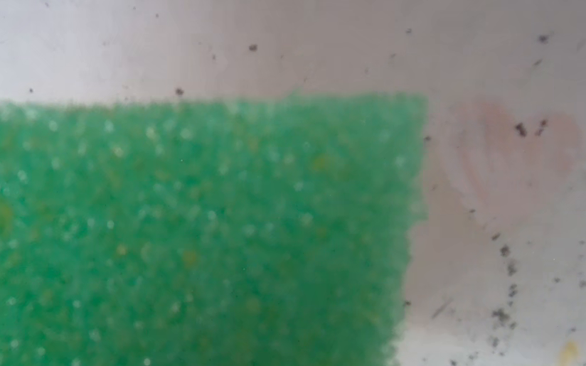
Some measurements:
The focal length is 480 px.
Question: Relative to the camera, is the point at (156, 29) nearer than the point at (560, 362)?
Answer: yes

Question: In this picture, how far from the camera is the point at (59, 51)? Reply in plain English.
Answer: Maybe 0.138 m.

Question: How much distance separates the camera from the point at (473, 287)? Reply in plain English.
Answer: The depth is 0.162 m.

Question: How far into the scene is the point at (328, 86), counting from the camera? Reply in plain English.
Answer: 0.152 m from the camera.

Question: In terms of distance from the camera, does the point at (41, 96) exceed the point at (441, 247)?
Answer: no

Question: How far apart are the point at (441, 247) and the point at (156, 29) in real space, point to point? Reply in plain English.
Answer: ~0.103 m

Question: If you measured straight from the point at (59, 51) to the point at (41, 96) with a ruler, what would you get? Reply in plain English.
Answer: ~0.013 m

